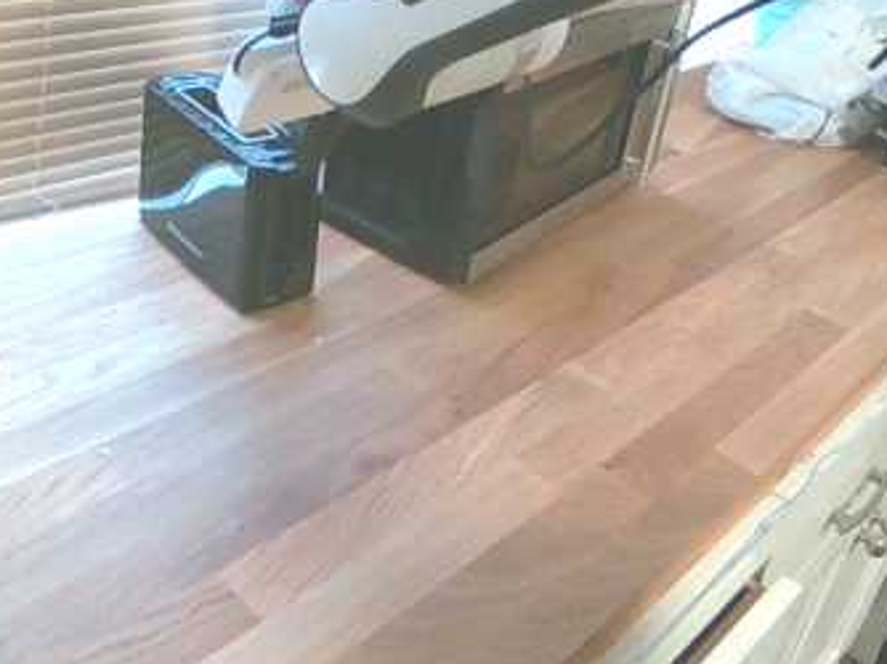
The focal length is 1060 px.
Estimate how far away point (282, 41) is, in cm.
73.1
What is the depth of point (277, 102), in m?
0.762
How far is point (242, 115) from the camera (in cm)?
75.2
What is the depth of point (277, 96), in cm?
75.6
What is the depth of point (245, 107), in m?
0.747
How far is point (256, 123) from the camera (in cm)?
76.7
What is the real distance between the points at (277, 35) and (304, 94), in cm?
6.6
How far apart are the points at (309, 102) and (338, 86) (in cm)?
19.0
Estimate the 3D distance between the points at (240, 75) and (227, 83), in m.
0.023
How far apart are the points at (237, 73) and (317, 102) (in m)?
0.078
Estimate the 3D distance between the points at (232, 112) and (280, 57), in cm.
6.1
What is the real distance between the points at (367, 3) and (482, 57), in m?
0.083
